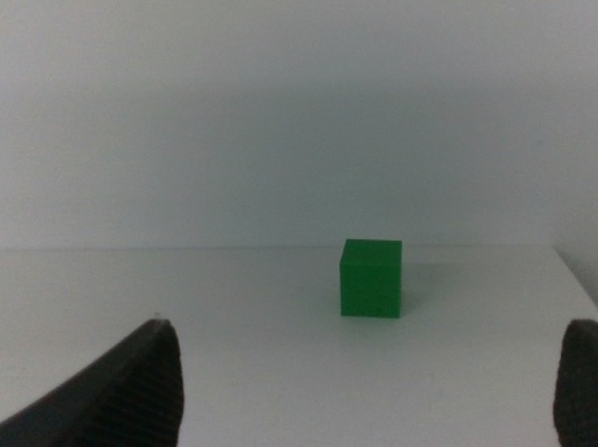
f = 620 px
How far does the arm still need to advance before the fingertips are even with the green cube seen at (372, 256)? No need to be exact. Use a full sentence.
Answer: To be level with the green cube seen at (372, 256), the gripper must still advance 0.39 meters.
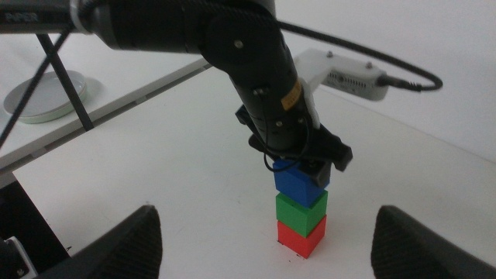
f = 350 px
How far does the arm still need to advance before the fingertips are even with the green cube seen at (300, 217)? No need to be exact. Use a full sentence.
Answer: To be level with the green cube seen at (300, 217), the gripper must still advance 0.29 meters.
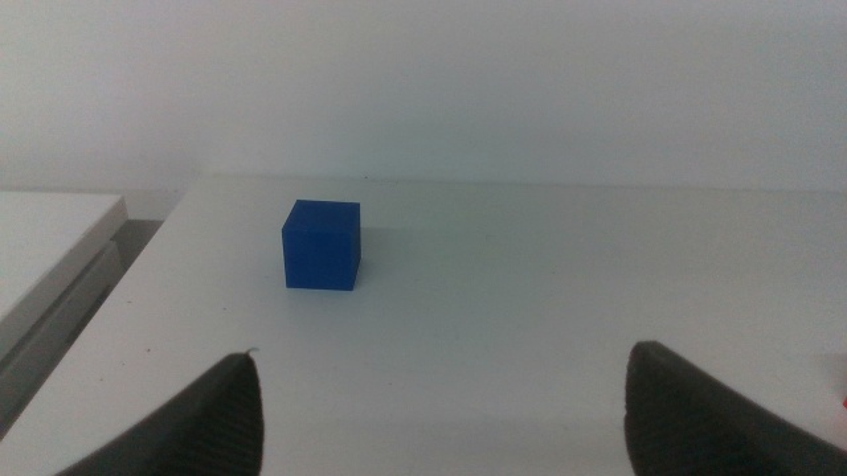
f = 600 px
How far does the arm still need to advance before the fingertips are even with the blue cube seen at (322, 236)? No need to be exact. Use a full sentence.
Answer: To be level with the blue cube seen at (322, 236), the gripper must still advance 0.30 meters.
